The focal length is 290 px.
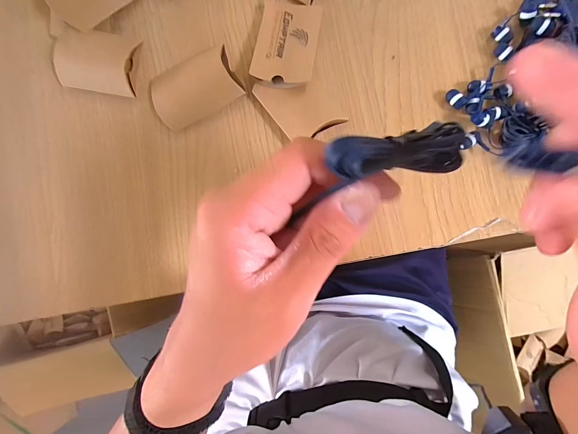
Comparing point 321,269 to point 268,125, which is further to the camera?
point 268,125

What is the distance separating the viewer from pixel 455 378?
1.263 ft

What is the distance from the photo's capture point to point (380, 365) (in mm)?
366

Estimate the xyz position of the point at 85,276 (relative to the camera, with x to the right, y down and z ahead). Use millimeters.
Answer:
(-209, 61, 297)

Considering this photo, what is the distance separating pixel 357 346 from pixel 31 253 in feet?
1.264

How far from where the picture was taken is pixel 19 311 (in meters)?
0.296

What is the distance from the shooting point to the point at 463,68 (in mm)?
278

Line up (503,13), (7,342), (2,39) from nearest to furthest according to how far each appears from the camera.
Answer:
(503,13) → (2,39) → (7,342)

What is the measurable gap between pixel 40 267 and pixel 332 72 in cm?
35.3

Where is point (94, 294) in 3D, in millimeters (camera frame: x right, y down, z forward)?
(-197, 79, 293)

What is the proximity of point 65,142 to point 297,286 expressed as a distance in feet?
1.030

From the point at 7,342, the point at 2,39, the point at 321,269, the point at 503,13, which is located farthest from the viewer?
the point at 7,342

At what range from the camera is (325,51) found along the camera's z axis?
28.5cm

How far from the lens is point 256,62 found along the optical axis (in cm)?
27.3

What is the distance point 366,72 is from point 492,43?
0.394ft

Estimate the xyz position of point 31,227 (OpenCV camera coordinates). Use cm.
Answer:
(-26.8, 1.1, 30.1)

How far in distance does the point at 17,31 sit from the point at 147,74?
0.158 metres

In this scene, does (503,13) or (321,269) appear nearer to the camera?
(321,269)

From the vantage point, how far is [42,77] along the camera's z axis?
310mm

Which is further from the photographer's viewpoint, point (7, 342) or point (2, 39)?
point (7, 342)

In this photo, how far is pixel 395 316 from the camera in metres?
0.460

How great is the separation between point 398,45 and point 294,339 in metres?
0.378

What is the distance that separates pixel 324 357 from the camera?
1.200ft
